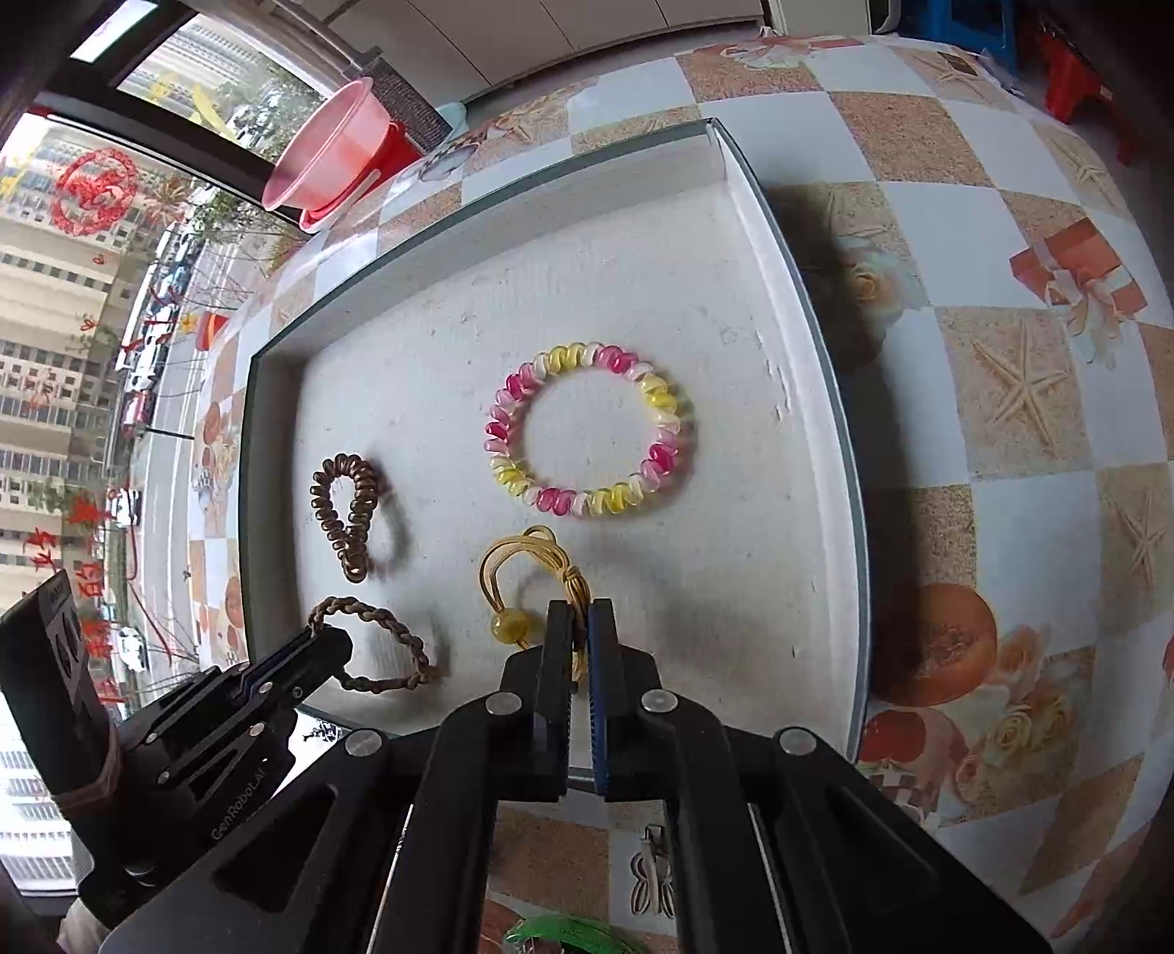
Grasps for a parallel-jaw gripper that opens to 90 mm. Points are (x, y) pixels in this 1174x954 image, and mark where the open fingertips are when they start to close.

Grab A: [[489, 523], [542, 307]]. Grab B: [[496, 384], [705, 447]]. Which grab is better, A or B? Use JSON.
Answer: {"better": "B", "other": "slips"}

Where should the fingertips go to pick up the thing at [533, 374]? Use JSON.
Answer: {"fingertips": [[520, 354], [628, 545]]}

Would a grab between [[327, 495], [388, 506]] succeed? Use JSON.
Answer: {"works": true}

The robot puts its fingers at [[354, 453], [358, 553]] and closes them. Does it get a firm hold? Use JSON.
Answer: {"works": false, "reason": "finger_hits_object"}

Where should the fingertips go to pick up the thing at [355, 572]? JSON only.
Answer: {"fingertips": [[319, 549], [408, 475]]}

